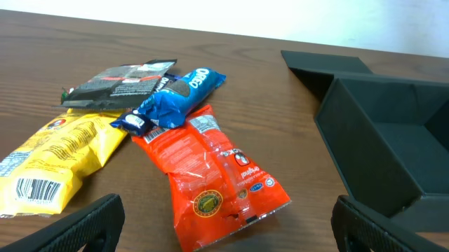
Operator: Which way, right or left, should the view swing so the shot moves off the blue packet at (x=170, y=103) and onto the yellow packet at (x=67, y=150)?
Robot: Left.
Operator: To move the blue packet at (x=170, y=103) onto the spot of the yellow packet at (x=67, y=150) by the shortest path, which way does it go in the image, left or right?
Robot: Left.
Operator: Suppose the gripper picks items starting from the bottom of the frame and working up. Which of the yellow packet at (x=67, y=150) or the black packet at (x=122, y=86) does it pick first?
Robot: The yellow packet.
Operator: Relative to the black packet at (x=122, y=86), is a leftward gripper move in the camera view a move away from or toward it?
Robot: Toward.
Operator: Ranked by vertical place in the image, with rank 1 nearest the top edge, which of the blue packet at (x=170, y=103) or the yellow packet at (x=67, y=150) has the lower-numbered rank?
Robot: The blue packet.
